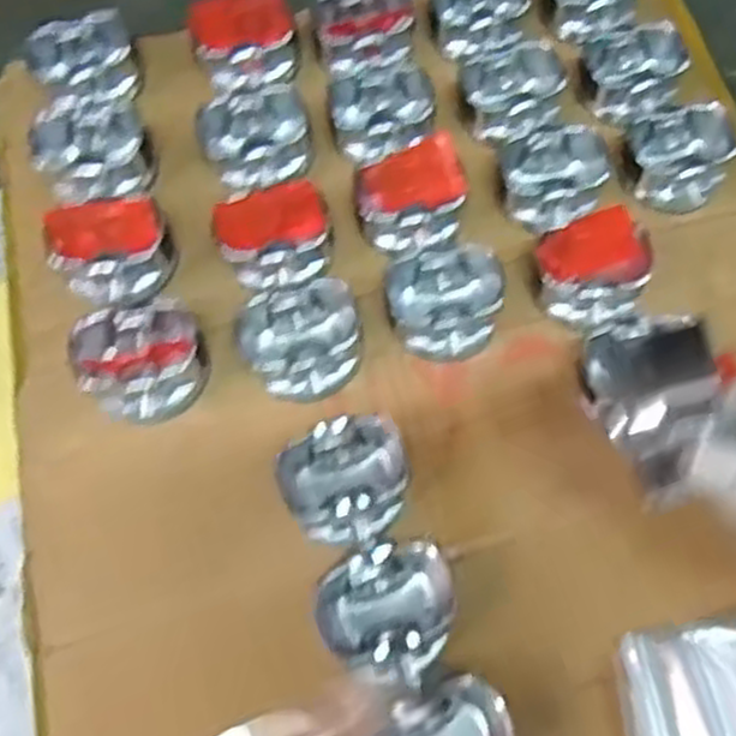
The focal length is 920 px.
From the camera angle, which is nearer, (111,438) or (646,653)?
(646,653)

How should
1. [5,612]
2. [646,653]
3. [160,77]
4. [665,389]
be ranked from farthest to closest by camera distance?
[160,77], [5,612], [646,653], [665,389]

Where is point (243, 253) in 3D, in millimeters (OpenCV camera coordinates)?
(-74, -69, 556)

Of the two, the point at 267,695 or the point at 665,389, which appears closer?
the point at 665,389

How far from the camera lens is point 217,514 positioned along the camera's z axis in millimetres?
549

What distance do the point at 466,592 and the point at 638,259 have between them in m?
0.221

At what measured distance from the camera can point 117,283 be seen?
57.1 cm

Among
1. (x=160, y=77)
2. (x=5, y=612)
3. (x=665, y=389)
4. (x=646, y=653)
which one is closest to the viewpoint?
(x=665, y=389)

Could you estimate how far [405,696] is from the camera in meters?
0.472

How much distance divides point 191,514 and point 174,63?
0.313 metres

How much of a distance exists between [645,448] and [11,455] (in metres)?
0.375

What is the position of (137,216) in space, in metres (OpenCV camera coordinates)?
(-0.139, -0.093, 0.572)

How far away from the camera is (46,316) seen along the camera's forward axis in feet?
1.936

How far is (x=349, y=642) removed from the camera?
1.623 ft

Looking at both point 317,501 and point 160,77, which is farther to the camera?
point 160,77

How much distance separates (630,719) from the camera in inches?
18.79

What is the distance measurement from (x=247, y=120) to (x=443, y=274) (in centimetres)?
17.5

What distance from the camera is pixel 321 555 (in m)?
0.539

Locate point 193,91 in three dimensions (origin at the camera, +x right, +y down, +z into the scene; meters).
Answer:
(-0.121, -0.194, 0.646)

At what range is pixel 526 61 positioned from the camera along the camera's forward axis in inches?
24.29

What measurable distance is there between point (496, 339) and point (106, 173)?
10.50 inches

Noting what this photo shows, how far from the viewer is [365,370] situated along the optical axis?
0.563m

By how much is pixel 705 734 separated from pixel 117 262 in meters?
0.418
